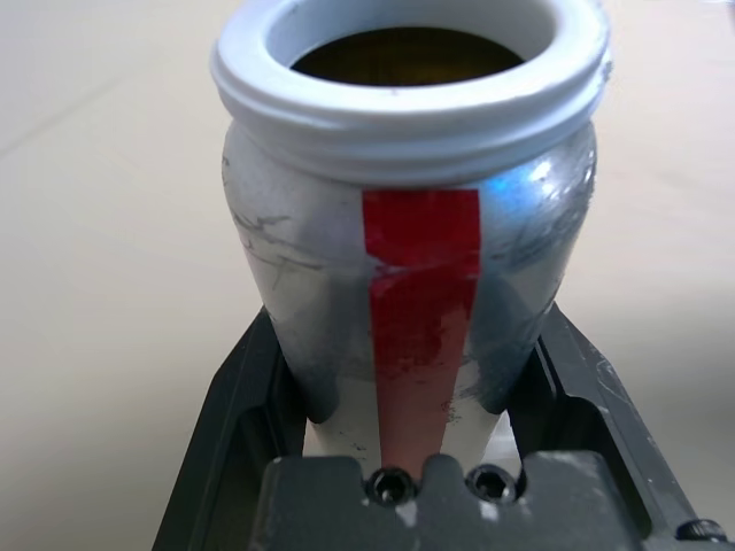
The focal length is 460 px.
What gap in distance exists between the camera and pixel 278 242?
59mm

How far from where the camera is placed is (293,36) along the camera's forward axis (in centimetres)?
6.5

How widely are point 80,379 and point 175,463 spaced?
0.076m

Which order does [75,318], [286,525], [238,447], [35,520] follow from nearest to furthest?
[286,525]
[238,447]
[35,520]
[75,318]

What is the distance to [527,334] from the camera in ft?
0.244

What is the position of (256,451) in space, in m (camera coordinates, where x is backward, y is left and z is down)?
(-0.083, 0.021, 0.032)

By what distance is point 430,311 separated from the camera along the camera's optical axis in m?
0.061

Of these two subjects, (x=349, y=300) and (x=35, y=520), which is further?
(x=35, y=520)

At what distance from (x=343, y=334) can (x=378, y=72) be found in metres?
0.044

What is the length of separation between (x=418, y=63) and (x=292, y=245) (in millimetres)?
40

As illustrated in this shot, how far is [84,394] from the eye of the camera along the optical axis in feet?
0.757

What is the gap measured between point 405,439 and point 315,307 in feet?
0.128

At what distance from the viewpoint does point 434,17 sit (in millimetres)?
69

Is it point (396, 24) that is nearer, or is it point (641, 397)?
point (396, 24)

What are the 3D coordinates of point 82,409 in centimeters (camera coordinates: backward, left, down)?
(-22.5, 14.4, 6.6)

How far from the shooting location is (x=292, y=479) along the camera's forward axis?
6.1cm

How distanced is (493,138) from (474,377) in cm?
4.2

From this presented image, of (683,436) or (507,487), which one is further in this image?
(683,436)

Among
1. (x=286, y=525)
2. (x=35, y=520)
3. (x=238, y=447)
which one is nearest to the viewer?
(x=286, y=525)

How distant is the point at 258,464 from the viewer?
84mm

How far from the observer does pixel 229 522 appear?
69 millimetres

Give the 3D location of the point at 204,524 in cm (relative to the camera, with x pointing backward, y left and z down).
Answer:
(-6.3, 2.3, 3.5)

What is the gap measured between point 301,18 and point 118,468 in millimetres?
215
